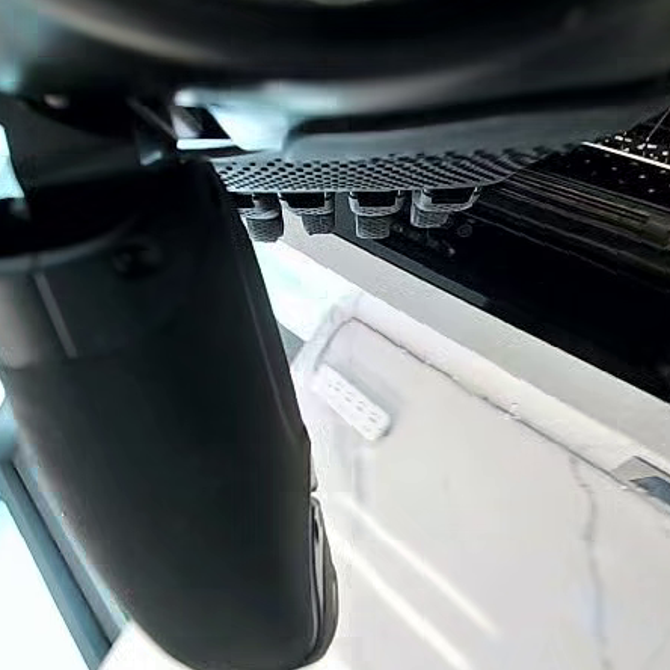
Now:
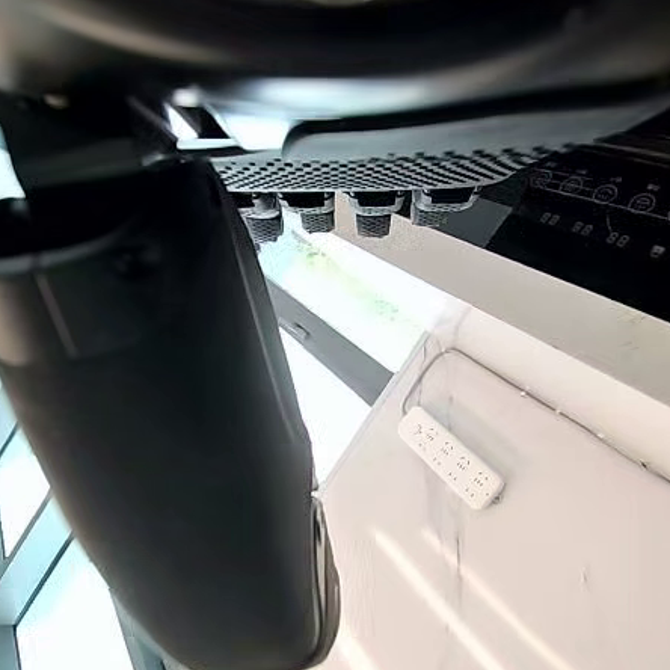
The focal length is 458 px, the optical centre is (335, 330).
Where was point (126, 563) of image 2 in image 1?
on the gripper
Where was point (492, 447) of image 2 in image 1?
[382, 393]
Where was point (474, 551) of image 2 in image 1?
[369, 473]
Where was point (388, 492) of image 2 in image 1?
hidden
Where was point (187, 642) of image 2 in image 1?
on the gripper
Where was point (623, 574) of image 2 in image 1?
[470, 473]
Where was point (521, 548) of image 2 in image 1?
[402, 465]
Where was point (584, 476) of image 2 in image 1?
[446, 408]
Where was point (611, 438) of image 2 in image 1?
[461, 377]
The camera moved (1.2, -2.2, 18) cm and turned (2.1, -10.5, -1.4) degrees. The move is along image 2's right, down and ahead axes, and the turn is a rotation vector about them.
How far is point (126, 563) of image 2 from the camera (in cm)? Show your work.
In image 1: it moves with the camera, so can't triangulate
Depth ≈ 6.1 cm
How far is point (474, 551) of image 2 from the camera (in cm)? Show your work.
In image 1: (369, 473)
Lens distortion: small
With the camera's turn undone = (369, 473) rotated by (-2.1, 10.5, 1.4) degrees = (453, 498)
Shift in y = 498 − 551 = -53 px
Pixels from centre = 498 − 330 = 168 px
Depth = (focal length × move down − pixels from centre × move ahead) / shift = (458 × (-2.2) − 168 × 18) / (-53) = (-1007.6 − 3024) / (-53) = -4031.6 / (-53) = 76.1 cm
